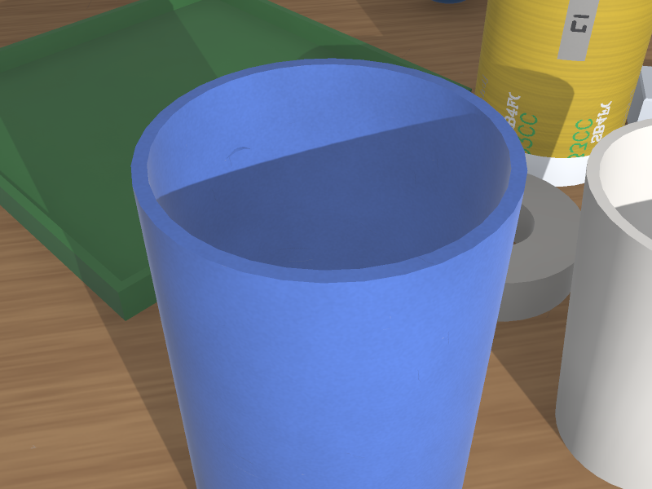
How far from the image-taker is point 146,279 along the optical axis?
0.266 meters

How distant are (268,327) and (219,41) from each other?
13.15 inches

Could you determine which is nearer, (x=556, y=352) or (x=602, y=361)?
(x=602, y=361)

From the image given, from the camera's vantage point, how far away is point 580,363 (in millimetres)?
202

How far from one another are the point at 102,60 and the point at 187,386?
0.303m

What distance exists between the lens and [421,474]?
0.164m

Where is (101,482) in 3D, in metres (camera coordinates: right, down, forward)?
(-0.066, 0.070, 0.220)

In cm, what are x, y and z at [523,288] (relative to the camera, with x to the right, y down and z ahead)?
(6.8, 1.5, 25.7)

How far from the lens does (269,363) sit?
134mm

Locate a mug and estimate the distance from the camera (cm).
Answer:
(329, 337), 12.7 cm

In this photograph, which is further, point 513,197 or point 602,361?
point 602,361

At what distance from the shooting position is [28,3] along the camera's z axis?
0.480 metres

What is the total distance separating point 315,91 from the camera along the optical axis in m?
0.178

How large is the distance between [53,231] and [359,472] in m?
0.178

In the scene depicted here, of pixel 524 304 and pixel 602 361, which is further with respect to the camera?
pixel 524 304

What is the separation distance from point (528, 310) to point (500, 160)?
0.125 m

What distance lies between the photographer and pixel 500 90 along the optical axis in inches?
12.37

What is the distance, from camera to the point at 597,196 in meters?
0.173
